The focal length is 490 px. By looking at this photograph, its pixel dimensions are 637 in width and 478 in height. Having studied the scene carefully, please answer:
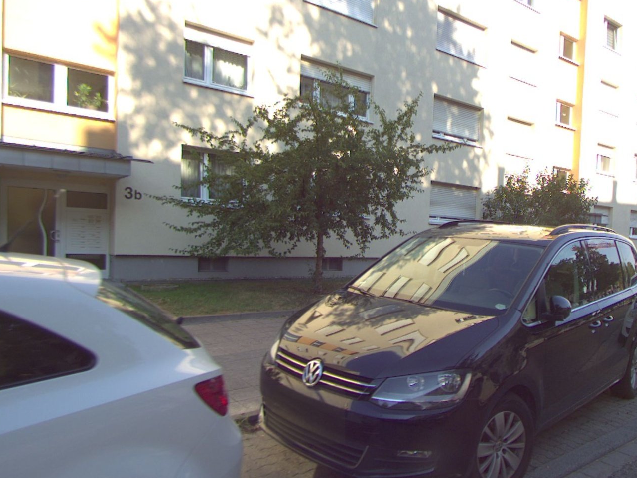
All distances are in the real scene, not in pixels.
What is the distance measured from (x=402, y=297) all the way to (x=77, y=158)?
27.4 feet

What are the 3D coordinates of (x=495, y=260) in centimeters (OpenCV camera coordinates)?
(208, 24, 562)

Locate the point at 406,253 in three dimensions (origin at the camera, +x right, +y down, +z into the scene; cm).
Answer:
(81, 13, 444)

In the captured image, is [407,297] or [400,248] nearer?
[407,297]

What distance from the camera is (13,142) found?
30.7ft

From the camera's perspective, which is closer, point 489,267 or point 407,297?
point 407,297

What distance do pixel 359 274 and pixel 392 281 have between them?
34cm

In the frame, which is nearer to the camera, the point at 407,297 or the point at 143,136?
the point at 407,297

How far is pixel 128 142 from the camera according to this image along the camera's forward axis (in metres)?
11.4

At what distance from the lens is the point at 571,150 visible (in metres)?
20.6

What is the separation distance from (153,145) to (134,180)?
0.89 metres

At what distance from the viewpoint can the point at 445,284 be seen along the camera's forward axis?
5041 millimetres

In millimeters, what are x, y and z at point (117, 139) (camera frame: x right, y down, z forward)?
(-4311, -2067, 11338)

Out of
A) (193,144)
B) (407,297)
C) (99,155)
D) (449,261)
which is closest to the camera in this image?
(407,297)

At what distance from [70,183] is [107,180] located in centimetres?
74

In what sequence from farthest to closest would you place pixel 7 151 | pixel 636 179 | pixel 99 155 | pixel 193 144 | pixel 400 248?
pixel 636 179 > pixel 193 144 > pixel 99 155 > pixel 7 151 > pixel 400 248

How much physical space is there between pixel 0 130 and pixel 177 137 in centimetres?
330

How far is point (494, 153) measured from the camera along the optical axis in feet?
57.7

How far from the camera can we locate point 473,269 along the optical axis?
193 inches

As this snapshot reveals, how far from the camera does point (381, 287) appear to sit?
420cm

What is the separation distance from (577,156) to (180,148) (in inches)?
668

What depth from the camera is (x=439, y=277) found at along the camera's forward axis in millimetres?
5088

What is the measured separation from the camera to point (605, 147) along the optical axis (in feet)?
71.6
